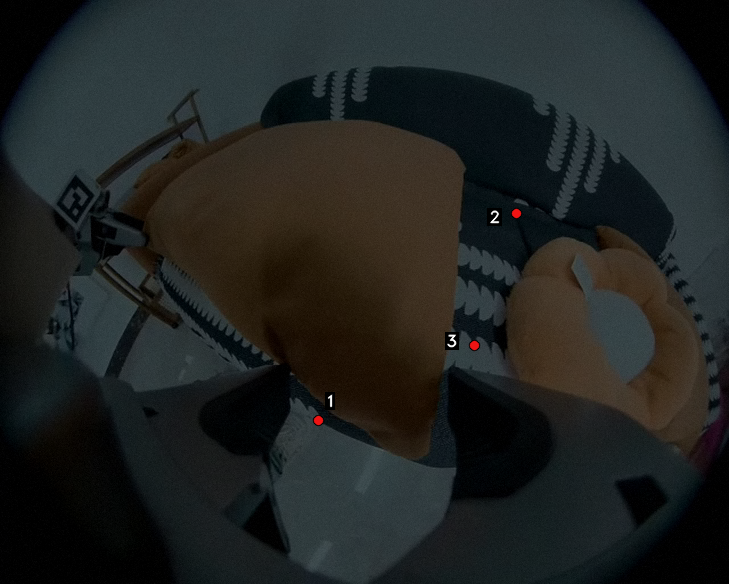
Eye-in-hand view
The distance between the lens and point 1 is 148mm.
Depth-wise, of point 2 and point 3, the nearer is point 3.
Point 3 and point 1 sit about 175mm from each other.
